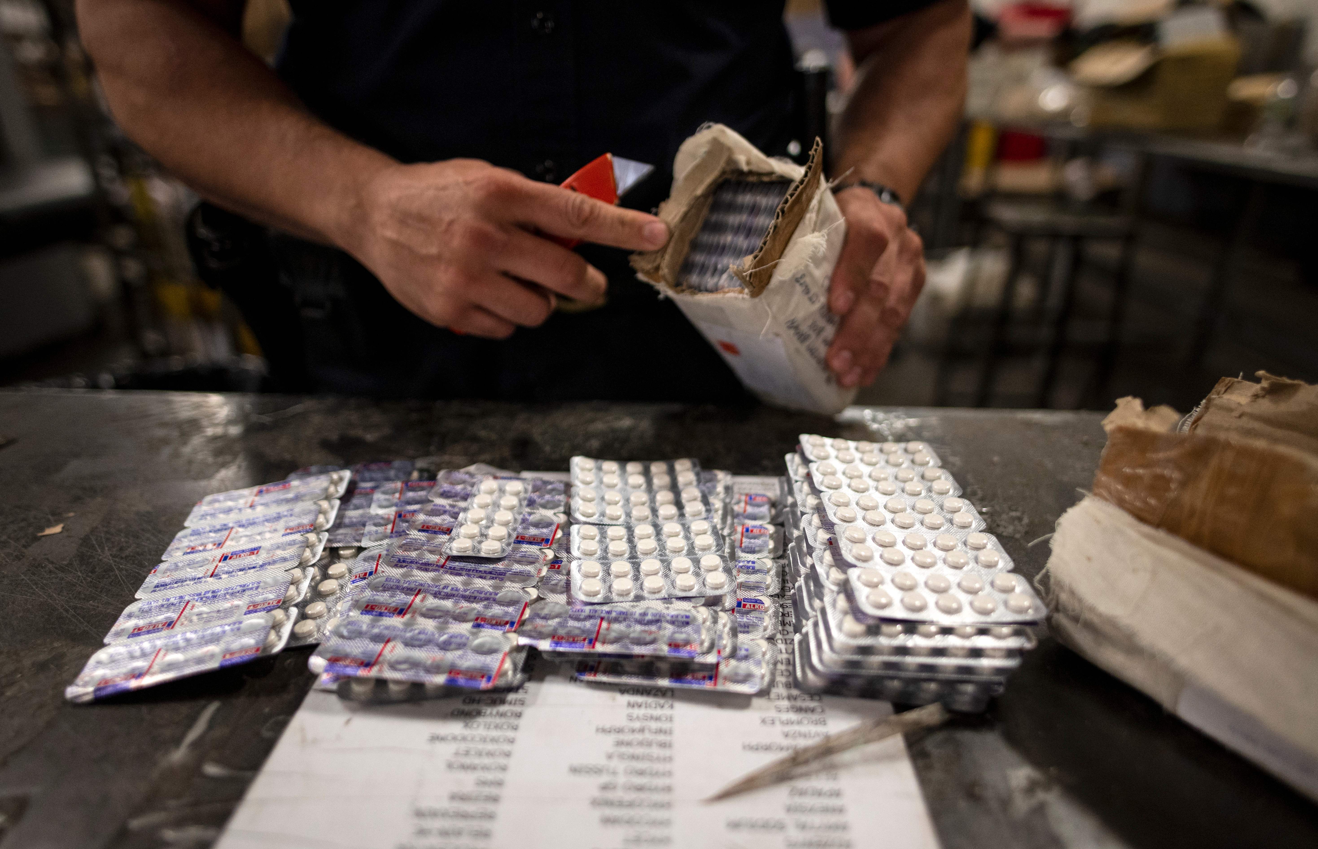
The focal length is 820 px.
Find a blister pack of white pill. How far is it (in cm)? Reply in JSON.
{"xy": [173, 658], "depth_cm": 34.8}
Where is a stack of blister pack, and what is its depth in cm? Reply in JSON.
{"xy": [220, 588], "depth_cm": 38.5}
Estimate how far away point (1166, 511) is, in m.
0.329
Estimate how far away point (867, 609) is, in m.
0.327
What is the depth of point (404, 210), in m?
0.486
